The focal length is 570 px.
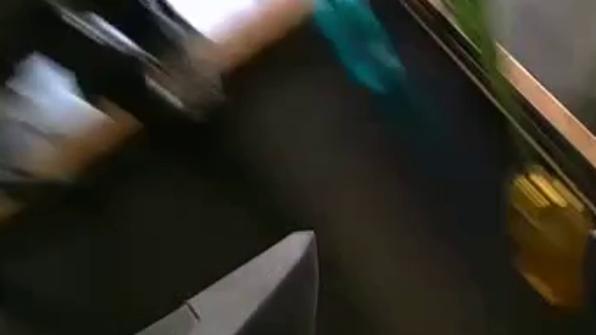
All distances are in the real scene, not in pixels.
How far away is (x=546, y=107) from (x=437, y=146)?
0.392 ft

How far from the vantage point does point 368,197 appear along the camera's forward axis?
59.7 centimetres

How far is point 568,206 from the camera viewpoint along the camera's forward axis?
1.199 feet

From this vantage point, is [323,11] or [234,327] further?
[323,11]

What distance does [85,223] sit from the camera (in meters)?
0.83

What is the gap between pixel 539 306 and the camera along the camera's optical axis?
1.442ft

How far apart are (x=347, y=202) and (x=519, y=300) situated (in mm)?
218

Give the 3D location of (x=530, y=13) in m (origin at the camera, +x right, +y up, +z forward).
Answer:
(0.788, 0.527, 1.822)

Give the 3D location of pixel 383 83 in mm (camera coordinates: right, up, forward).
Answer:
(103, 100, 673)

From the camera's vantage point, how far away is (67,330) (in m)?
0.72

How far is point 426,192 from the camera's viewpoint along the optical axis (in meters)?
0.56

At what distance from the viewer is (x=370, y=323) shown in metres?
0.51

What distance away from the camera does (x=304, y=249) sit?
0.10 metres

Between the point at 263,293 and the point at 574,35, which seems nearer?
the point at 263,293

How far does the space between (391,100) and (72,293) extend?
0.45 m

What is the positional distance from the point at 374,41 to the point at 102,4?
0.64 m

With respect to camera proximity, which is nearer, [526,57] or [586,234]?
[586,234]

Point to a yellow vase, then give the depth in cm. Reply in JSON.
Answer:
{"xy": [549, 237], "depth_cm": 36.9}
